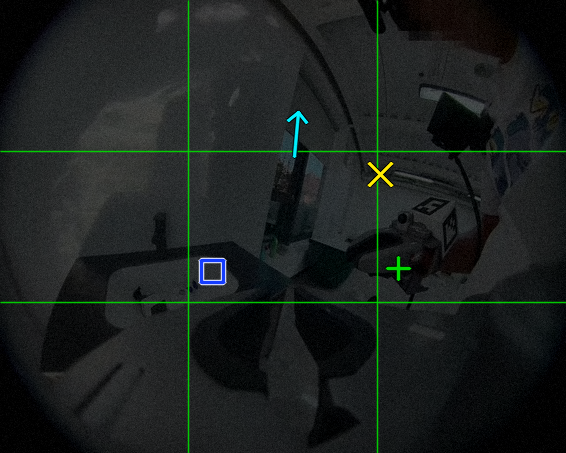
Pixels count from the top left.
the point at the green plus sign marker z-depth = 5 inches
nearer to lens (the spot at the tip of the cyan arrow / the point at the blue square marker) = the point at the blue square marker
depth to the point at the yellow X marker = 141 inches
